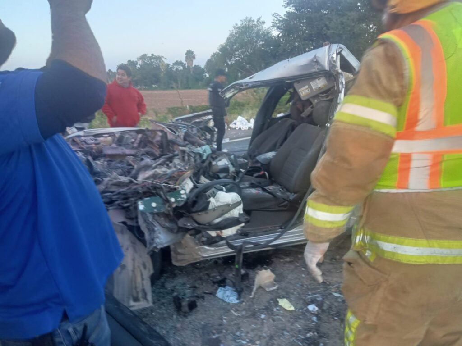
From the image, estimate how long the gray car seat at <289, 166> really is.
1.11 m
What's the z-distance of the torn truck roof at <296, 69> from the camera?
4.51 m
